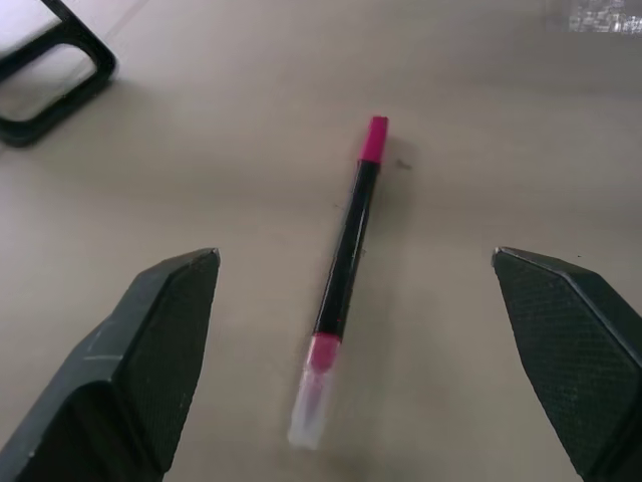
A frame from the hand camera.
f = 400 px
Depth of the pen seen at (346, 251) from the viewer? 145 millimeters
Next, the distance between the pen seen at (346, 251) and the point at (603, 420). 95 millimeters
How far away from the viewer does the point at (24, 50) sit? 200 millimeters
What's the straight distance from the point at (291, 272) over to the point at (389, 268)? 36 millimeters
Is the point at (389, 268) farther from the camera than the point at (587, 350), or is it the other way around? The point at (389, 268)
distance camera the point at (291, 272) 148 millimeters
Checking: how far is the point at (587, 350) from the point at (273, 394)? 84 millimeters
